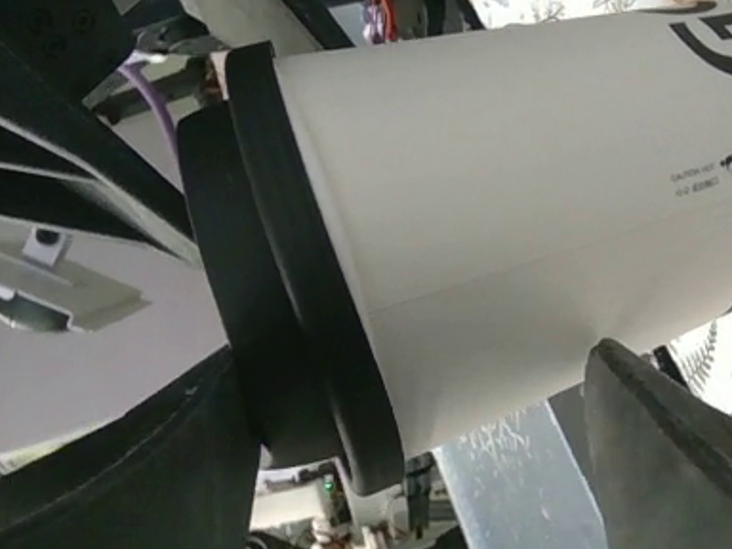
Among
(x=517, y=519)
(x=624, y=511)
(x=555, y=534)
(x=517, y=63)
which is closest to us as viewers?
(x=624, y=511)

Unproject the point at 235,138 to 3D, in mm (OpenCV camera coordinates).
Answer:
(-20, -21, 129)

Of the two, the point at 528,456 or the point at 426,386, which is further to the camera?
the point at 528,456

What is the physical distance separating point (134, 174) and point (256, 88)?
0.174ft

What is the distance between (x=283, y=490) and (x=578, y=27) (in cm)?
106.2

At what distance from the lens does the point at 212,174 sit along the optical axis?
127 millimetres

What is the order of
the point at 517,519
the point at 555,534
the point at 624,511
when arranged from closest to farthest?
the point at 624,511 < the point at 555,534 < the point at 517,519

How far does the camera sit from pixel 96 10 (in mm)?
216

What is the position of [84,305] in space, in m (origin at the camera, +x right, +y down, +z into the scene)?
(-0.275, 0.030, 0.836)

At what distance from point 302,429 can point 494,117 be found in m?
0.06

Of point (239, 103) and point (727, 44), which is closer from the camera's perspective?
point (239, 103)

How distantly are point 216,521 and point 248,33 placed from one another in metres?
0.13

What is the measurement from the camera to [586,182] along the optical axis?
13.0 cm

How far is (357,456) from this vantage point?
0.422 ft

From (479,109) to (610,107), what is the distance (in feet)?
0.08

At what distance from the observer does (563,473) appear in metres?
0.41

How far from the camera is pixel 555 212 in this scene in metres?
0.13

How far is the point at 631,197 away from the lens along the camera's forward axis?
13.2 centimetres

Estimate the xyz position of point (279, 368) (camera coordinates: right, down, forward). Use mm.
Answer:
(-13, 14, 124)

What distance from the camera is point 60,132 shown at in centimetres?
16.5

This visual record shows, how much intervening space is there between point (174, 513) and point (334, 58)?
79 millimetres

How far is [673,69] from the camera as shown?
14.2 cm

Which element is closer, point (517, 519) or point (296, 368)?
point (296, 368)
